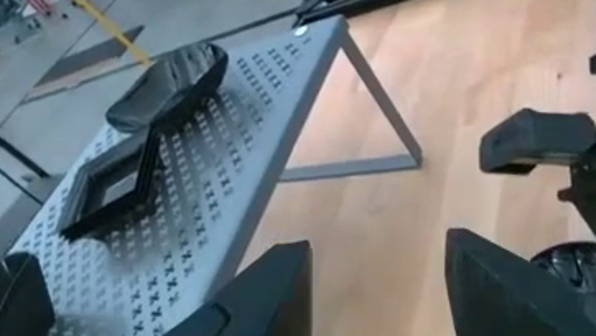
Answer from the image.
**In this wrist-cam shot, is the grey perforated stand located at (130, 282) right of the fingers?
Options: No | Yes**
No

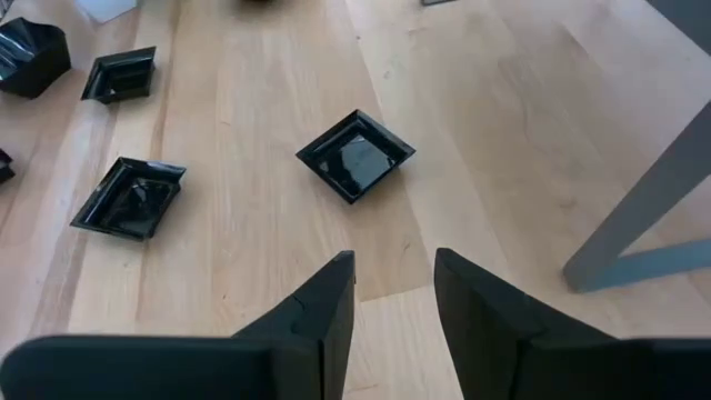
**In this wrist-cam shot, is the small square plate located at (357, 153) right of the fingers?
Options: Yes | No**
No

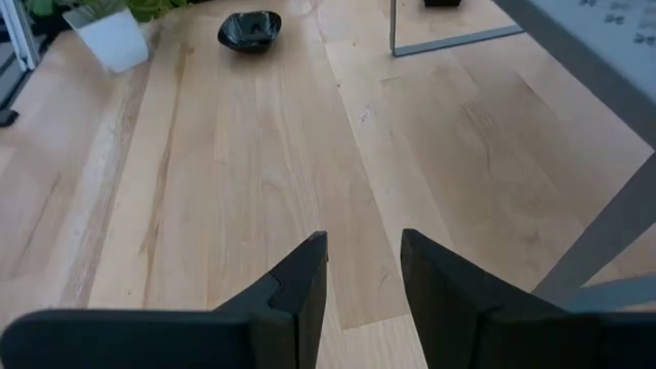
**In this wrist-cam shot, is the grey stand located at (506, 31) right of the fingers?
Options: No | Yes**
Yes

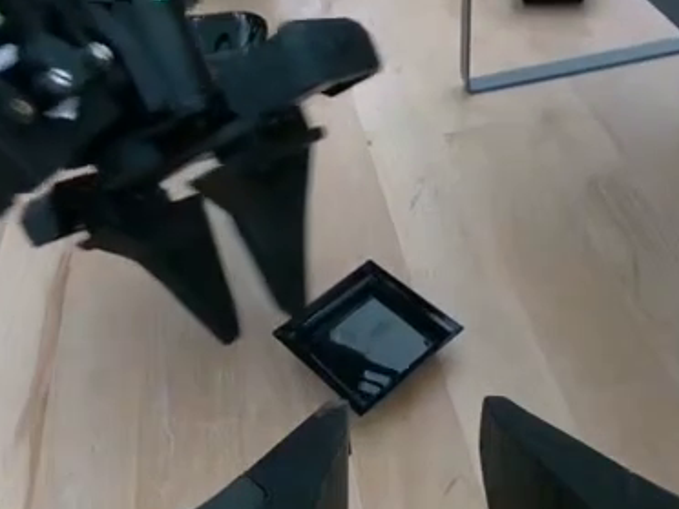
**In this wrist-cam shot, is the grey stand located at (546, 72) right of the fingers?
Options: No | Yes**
Yes

